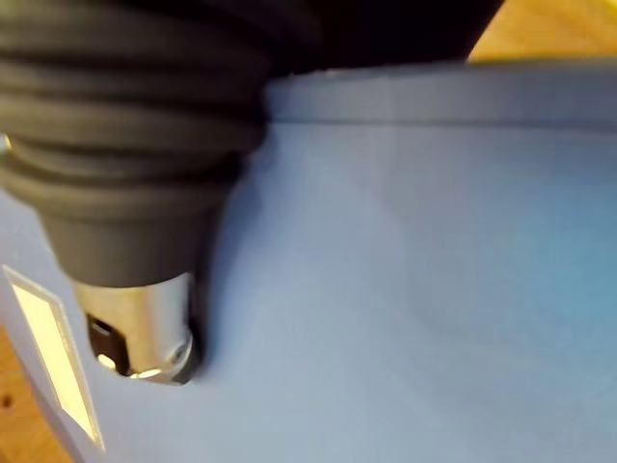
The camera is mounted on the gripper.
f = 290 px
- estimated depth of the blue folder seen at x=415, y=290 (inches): 3.0
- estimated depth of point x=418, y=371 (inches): 3.3
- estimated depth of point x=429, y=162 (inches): 2.6
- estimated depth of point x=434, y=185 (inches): 2.6
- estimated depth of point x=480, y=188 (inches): 2.5
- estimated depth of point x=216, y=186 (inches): 3.1
